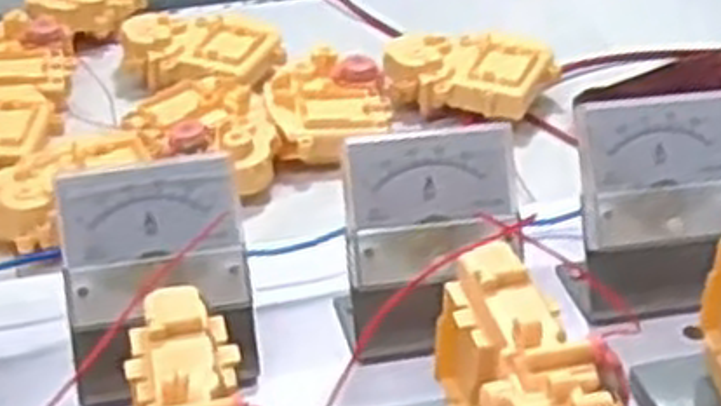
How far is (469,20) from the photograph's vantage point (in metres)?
0.836

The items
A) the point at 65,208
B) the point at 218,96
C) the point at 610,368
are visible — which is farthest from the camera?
the point at 218,96

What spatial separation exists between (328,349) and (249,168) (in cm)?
20.3

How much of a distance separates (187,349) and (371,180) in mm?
123

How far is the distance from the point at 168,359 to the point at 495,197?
0.514 feet

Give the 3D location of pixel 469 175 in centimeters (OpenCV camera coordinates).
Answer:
(4.0, -1.0, 44.5)

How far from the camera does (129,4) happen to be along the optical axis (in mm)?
815

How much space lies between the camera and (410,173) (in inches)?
17.43

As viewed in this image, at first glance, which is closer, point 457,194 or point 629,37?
point 457,194

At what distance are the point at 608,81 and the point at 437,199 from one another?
0.329 m

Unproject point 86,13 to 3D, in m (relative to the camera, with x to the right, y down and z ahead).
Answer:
(-0.180, -0.124, 0.784)

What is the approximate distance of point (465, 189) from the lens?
17.51 inches

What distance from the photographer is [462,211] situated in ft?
1.455

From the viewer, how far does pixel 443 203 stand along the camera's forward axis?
444 millimetres

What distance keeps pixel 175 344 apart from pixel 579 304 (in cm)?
19.3

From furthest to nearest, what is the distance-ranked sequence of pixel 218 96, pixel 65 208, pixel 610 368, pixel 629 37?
pixel 629 37 → pixel 218 96 → pixel 65 208 → pixel 610 368

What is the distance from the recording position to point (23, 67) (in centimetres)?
72.7

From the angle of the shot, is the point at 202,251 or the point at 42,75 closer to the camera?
the point at 202,251

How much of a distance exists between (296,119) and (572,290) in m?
0.240

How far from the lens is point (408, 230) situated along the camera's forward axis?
44.1 centimetres

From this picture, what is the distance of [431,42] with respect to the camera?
0.740 meters

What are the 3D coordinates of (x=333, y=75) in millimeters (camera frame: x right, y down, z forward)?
(-16, -75, 711)

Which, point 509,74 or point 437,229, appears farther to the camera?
point 509,74
